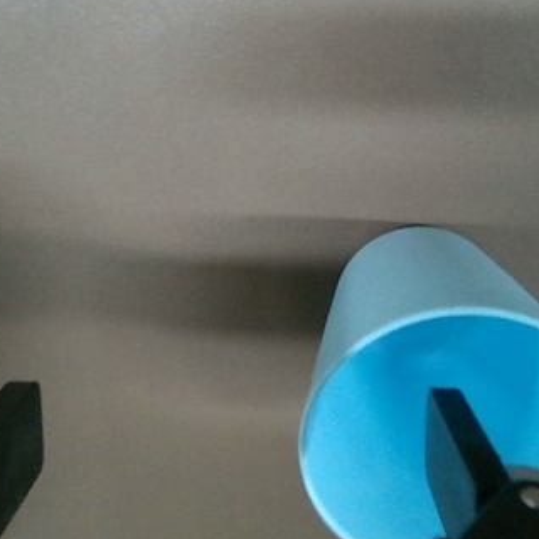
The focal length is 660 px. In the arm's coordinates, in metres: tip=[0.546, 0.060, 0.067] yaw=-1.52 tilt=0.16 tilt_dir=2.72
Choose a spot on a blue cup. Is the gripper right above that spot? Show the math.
Blue cup: pixel (426, 315)
Where the gripper would land: (263, 298)
Gap right in the image: about 0.046 m
Gap up in the image: about 0.034 m (as if seen from straight overhead; perspective puts the point's pixel below the landing spot)
Image right, in the arm's axes = (cos(yaw), sin(yaw)) = (cos(-1.52), sin(-1.52)) = (0.051, -0.999)
Image up, in the arm's axes = (-sin(yaw), cos(yaw)) = (0.999, 0.051)
Move = gap right * image right + gap up * image up = 0.046 * (0.051, -0.999) + 0.034 * (0.999, 0.051) = (0.036, -0.044) m
New position = tip + move = (0.546, 0.060) + (0.036, -0.044) = (0.582, 0.016) m
Distance to move = sqrt(0.036^2 + (-0.044)^2) = 0.057 m
Lined up (within 0.02 m)? 0.057 >= 0.02, so no
